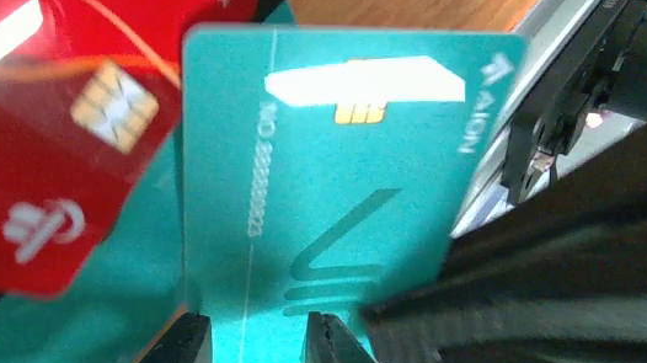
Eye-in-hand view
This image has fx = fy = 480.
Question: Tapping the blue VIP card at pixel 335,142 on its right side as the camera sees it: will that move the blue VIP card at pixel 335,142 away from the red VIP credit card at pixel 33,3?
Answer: No

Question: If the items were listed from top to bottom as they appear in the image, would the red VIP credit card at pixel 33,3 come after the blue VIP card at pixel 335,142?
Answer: No

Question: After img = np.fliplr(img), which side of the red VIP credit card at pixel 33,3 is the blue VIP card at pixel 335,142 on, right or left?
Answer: Left

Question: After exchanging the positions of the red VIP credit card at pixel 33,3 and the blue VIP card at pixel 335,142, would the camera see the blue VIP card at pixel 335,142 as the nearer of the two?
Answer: Yes

